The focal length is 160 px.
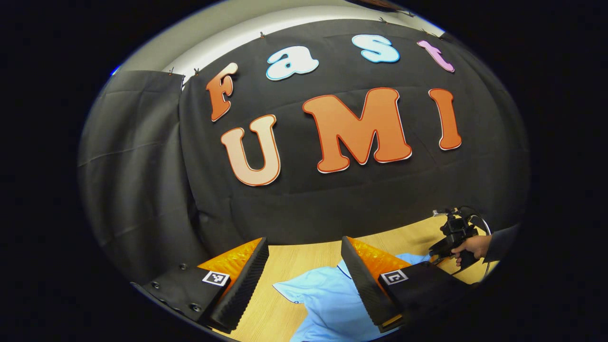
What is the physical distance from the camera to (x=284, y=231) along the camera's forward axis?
69.4 cm

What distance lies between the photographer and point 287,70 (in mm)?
505

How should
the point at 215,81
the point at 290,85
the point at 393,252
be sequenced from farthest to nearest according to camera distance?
the point at 215,81 → the point at 290,85 → the point at 393,252

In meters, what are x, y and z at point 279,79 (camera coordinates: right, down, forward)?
(-0.100, -0.463, 0.521)

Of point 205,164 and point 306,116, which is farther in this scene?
point 205,164

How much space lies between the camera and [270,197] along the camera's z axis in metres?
0.653

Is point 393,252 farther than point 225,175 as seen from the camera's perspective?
No

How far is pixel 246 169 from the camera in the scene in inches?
25.66

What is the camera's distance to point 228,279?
6.3 centimetres

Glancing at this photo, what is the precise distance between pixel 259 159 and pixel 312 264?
0.550 m

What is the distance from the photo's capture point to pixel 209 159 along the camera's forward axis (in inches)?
28.41

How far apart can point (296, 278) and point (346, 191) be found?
43.3cm

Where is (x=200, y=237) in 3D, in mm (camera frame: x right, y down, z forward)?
(-597, 411, 668)

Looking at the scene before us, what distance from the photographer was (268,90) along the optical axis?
1.784ft

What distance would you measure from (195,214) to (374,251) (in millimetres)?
936

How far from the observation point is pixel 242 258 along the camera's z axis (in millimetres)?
99

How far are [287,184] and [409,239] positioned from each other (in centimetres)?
60.4

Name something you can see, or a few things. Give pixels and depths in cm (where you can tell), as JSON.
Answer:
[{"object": "shirt", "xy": [327, 299]}, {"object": "black cloth wall", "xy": [332, 199], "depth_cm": 59.6}]
